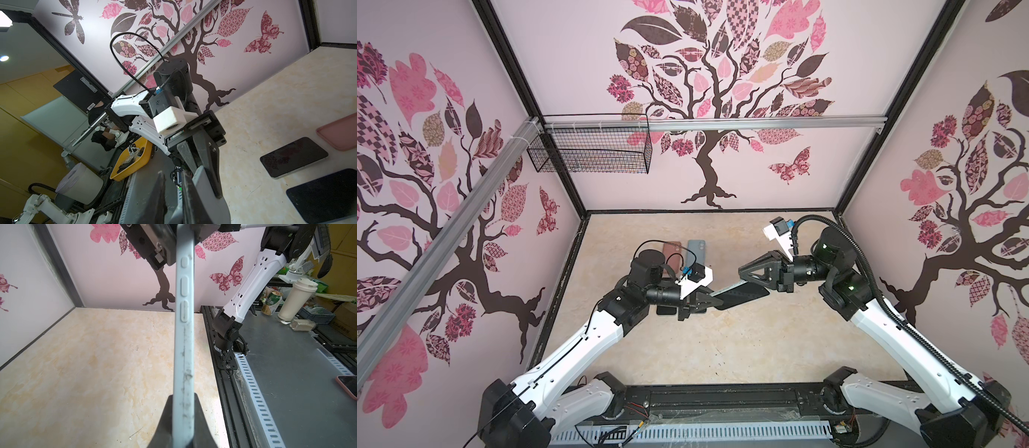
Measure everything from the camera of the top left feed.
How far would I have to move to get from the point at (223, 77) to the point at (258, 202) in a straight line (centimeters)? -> 55.4 centimeters
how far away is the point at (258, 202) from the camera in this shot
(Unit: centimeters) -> 34.8 centimeters
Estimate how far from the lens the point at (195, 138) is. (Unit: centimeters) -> 19.3 centimeters
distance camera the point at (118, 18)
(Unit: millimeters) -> 598 millimeters
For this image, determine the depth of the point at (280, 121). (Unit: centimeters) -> 46.0 centimeters
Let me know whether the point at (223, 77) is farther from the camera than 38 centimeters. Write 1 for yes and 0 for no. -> 1
